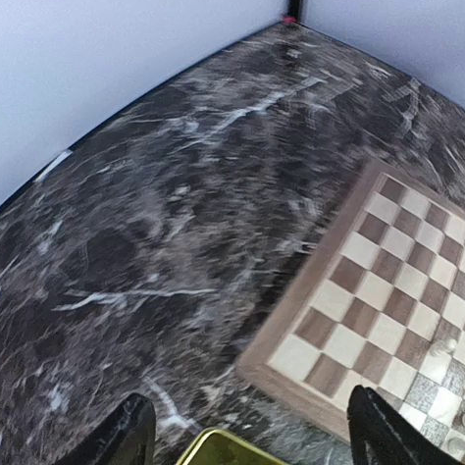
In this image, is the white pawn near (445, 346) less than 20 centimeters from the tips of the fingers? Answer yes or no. No
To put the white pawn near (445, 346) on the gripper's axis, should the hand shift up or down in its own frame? Down
